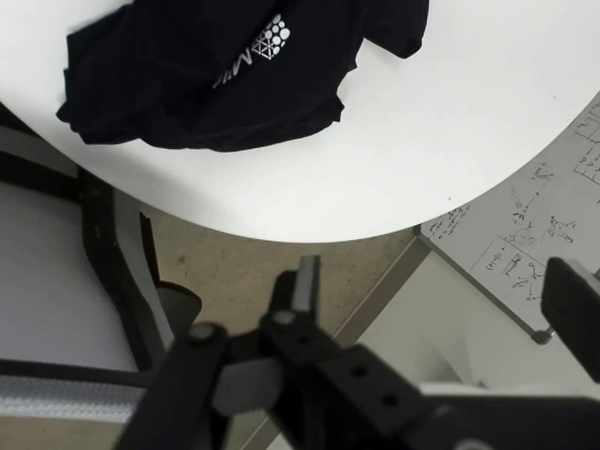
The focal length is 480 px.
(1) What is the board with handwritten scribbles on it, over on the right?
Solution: A whiteboard
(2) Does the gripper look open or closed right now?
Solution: I can't tell for sure, because the dark parts at the bottom are blurry and the jaws aren't clear.
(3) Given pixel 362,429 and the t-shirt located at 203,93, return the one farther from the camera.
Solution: the t-shirt located at 203,93
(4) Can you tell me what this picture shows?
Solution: A crumpled black garment with a white printed logo lies on a white round-edged table, with a chair, a whiteboard and blurry dark gripper parts around it.
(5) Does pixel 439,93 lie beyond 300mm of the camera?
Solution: yes
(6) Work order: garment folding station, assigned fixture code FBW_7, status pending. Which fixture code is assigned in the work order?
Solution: FBW_7
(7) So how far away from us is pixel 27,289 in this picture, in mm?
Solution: about 417mm
